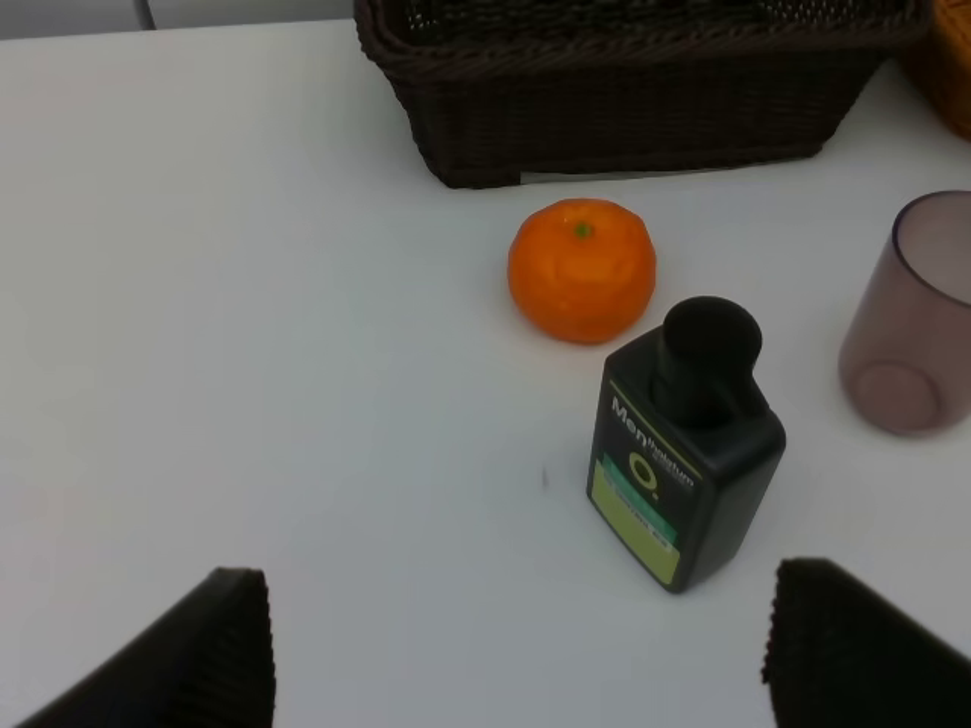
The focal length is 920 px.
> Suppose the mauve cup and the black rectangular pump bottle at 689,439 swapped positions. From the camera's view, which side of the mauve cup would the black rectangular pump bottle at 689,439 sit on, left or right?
Right.
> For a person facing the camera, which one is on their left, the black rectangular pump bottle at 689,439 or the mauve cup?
The mauve cup.
